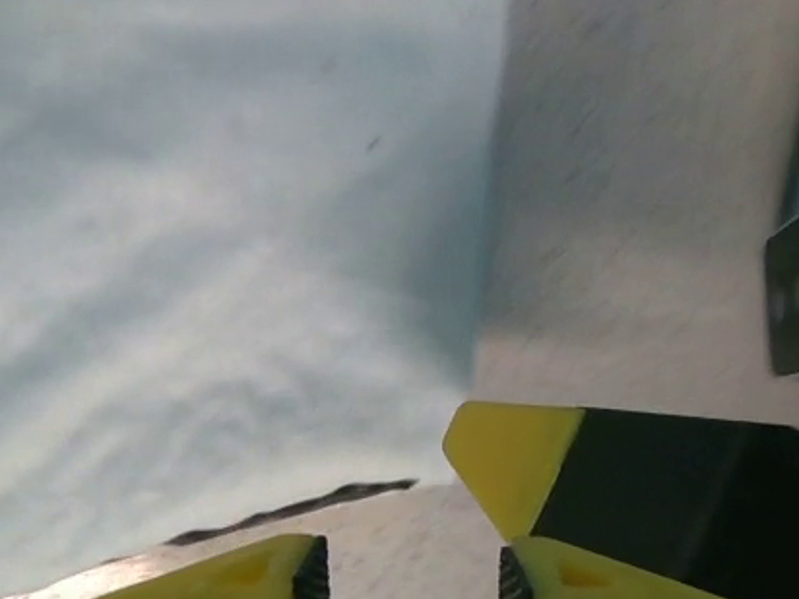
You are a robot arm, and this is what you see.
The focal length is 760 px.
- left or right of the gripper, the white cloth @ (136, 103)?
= left
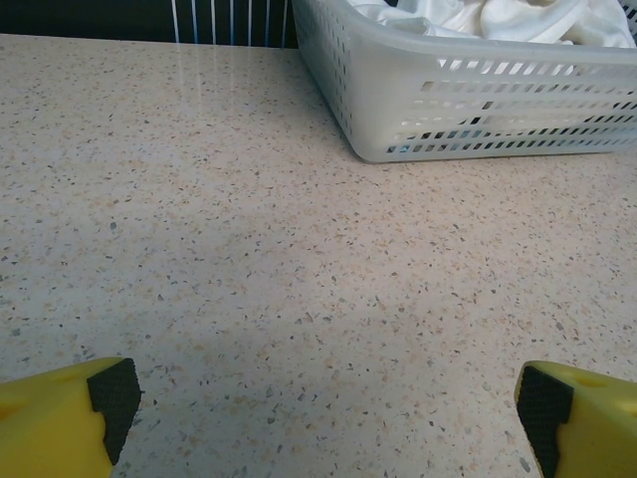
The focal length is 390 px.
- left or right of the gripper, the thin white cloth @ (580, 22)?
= right
